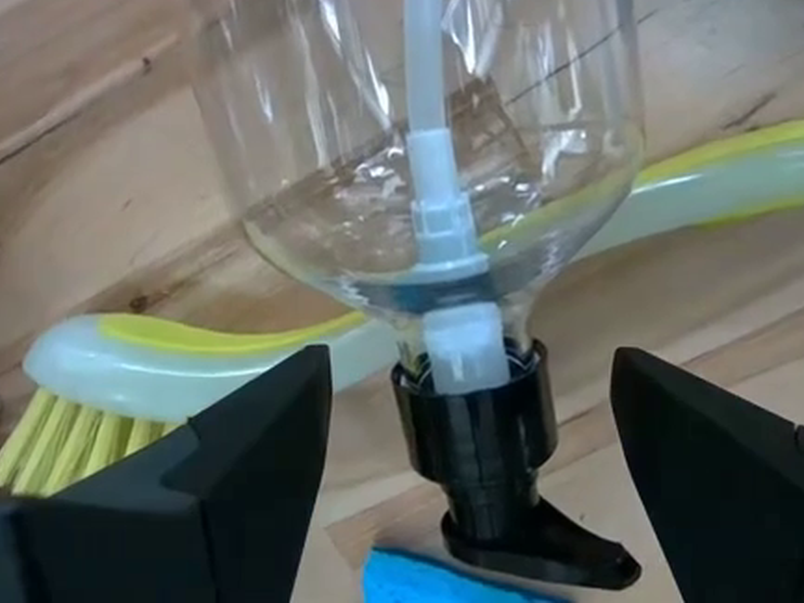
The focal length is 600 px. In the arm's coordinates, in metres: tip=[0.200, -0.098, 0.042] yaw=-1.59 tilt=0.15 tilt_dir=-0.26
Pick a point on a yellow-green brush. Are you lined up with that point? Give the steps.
Yellow-green brush: at (795, 149)
Going straight down, the gripper lands at: (483, 380)
Offset right in the image ≈ 0.055 m
Offset up in the image ≈ 0.041 m
Image right, in the arm's axes = (cos(yaw), sin(yaw)) = (cos(-1.59), sin(-1.59)) = (-0.019, -1.000)
Image up, in the arm's axes = (-sin(yaw), cos(yaw)) = (1.000, -0.019)
Move = offset right · image right + offset up · image up = 0.055 · (-0.019, -1.000) + 0.041 · (1.000, -0.019) = (0.040, -0.056) m
New position = tip + move = (0.200, -0.098) + (0.040, -0.056) = (0.240, -0.154) m
Distance to move = √(0.040² + (-0.056)²) = 0.069 m
Lined up (within 0.02 m)? 0.069 ≥ 0.02, so no
